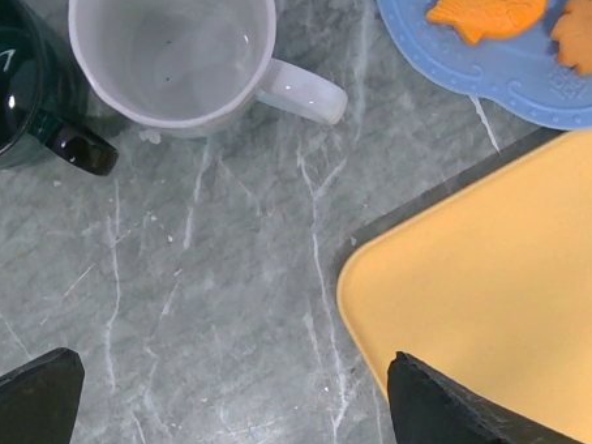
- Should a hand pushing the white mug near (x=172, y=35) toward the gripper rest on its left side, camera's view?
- Yes
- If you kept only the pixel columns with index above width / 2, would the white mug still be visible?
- No
